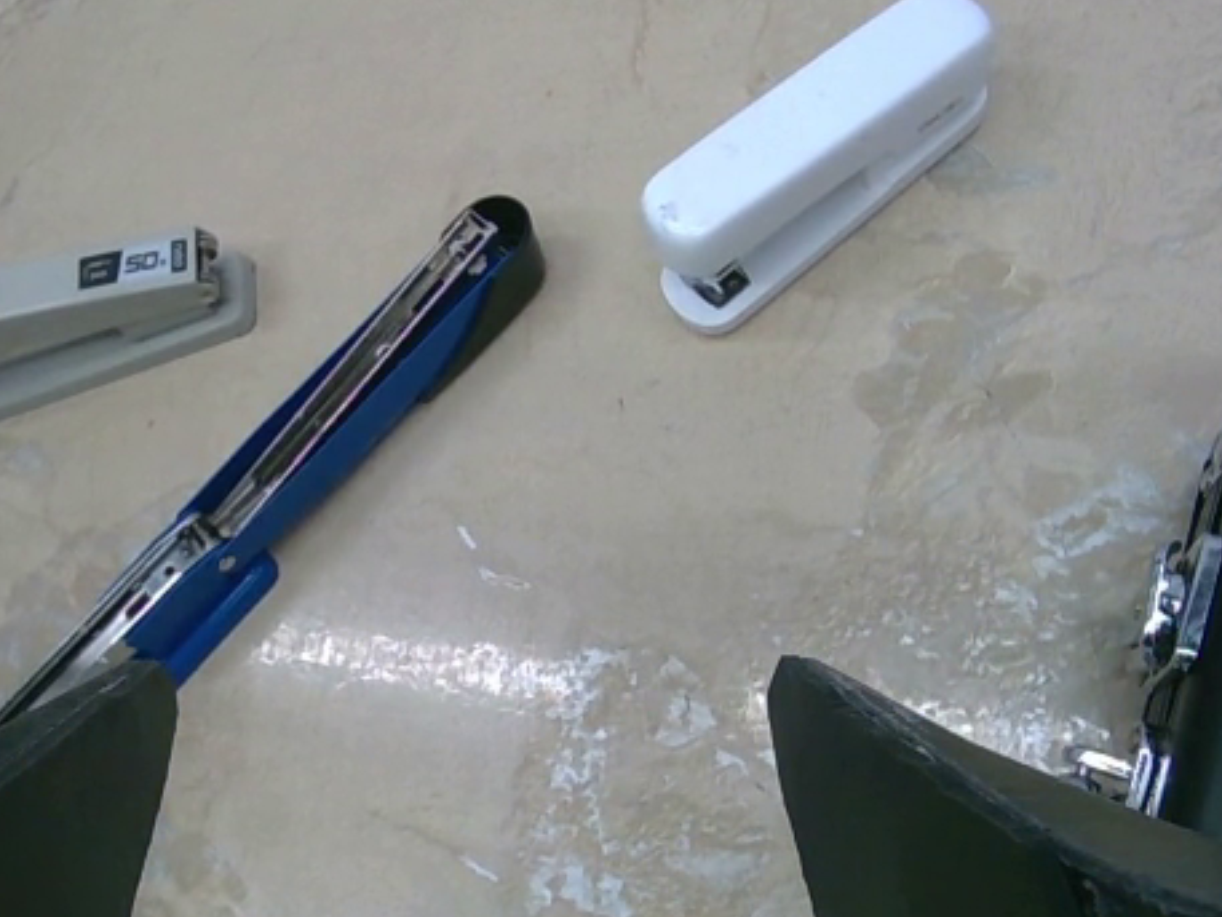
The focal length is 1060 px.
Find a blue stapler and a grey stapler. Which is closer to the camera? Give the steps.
Blue stapler: at (177, 600), depth ~ 33.5 cm
Grey stapler: at (12, 338), depth ~ 37.9 cm
Depths: 33.5 < 37.9
Closer: blue stapler
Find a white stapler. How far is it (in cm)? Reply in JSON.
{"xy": [760, 199], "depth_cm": 27.0}
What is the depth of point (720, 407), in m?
0.308
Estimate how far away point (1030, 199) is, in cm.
29.0
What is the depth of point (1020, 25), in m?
0.305
